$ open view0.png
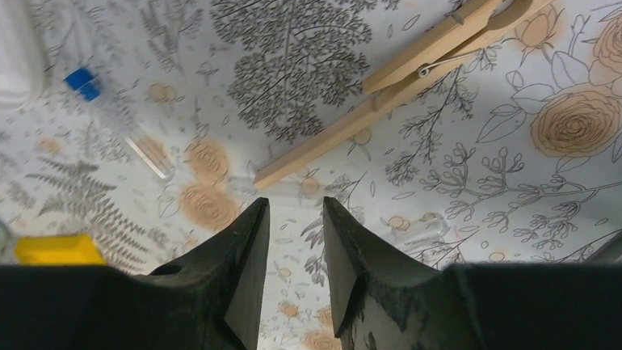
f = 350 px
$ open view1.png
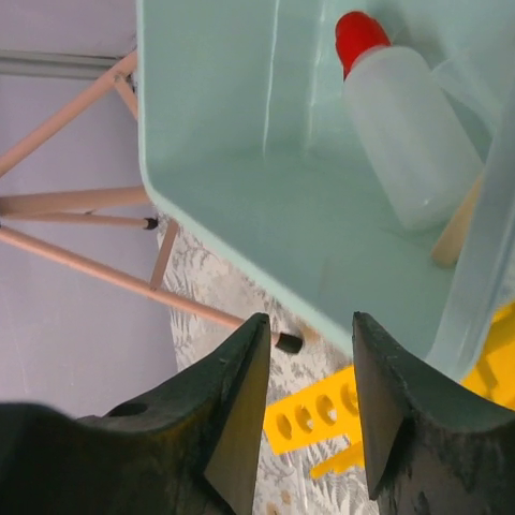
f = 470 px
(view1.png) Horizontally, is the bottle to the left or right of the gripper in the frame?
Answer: right
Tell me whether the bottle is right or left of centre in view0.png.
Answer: left
